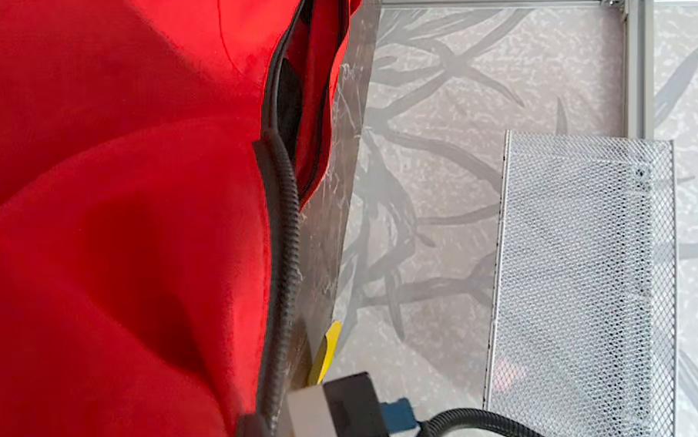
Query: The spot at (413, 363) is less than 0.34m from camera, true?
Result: No.
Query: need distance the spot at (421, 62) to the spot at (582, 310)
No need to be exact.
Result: 42cm.
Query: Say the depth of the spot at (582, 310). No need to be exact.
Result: 79cm.
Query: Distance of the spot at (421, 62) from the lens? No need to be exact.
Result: 91cm.
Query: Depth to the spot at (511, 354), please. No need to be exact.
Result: 80cm.
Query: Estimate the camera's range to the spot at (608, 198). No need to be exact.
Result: 80cm.
